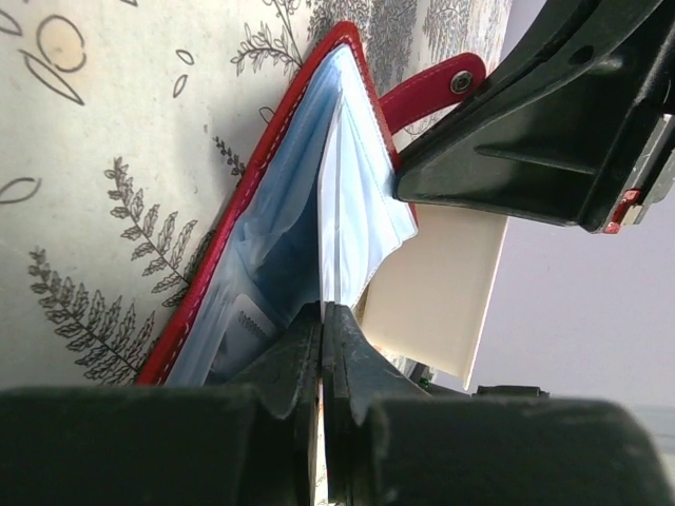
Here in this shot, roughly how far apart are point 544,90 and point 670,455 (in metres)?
0.370

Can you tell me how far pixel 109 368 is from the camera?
0.085 m

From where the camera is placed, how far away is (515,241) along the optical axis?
0.756 m

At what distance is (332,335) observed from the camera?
11.0 centimetres

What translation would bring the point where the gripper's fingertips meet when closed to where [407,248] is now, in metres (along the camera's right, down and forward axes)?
(0.039, -0.023, 0.077)

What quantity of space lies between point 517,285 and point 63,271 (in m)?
0.779

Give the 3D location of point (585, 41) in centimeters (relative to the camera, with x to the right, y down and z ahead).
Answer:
(8.7, -7.4, 16.0)

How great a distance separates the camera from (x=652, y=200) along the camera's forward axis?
0.584ft

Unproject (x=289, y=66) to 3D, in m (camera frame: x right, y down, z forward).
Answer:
(-0.013, -0.050, 0.122)

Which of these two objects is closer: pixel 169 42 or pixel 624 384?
pixel 169 42

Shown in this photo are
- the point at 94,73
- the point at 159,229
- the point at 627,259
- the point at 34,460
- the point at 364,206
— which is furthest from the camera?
the point at 627,259

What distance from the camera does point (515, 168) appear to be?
0.598 feet

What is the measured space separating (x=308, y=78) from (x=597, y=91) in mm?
112

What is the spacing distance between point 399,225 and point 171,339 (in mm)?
120

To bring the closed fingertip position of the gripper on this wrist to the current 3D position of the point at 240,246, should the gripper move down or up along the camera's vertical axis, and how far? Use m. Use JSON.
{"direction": "up", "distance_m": 0.022}

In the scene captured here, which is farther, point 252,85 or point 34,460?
point 252,85

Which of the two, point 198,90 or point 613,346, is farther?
point 613,346

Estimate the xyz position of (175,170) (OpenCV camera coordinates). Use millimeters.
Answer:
(-32, -16, 90)

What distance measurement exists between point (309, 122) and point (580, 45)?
106 millimetres

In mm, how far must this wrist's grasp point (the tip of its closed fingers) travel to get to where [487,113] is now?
95

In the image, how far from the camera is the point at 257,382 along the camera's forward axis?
8.1cm

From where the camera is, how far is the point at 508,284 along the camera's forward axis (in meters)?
0.772

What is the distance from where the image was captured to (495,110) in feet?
0.546

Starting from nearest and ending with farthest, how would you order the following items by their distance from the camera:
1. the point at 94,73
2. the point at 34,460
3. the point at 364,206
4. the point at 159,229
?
the point at 34,460
the point at 94,73
the point at 159,229
the point at 364,206

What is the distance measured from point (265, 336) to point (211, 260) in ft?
0.095

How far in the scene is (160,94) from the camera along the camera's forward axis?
82mm

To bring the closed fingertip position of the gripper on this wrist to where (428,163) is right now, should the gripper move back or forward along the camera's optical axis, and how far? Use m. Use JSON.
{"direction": "forward", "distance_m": 0.024}
